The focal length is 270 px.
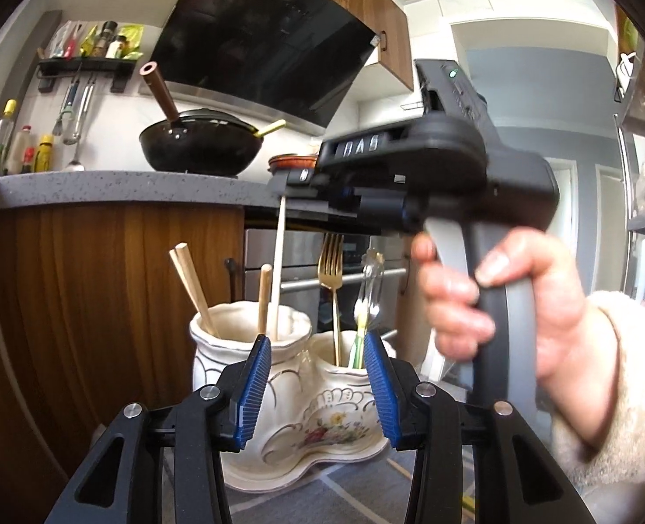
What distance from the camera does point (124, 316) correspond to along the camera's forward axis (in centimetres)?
32.9

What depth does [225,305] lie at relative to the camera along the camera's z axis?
205mm

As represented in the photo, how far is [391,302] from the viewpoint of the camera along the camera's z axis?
88.7cm

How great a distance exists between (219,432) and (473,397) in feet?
0.38

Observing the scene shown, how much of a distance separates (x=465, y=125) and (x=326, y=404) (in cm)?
19.5

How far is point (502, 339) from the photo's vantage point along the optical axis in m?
0.10

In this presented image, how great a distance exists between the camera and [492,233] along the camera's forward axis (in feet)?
0.38

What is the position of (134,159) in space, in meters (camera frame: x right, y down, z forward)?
(-0.645, -0.362, 0.716)

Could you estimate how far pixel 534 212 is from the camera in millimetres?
99

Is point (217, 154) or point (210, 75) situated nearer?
point (217, 154)

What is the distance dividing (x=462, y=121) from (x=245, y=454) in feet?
0.76

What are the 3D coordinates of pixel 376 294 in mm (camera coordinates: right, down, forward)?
(56, 33, 272)

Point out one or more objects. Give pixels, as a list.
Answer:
- chopstick (278, 264)
- white pot (249, 334)

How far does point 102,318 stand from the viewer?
0.990 ft

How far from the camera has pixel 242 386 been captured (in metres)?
0.08

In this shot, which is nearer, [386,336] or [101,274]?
[101,274]

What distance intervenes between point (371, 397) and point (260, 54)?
1121mm

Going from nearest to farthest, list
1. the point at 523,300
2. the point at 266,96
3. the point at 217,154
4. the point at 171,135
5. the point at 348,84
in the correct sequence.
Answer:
the point at 523,300, the point at 171,135, the point at 217,154, the point at 266,96, the point at 348,84
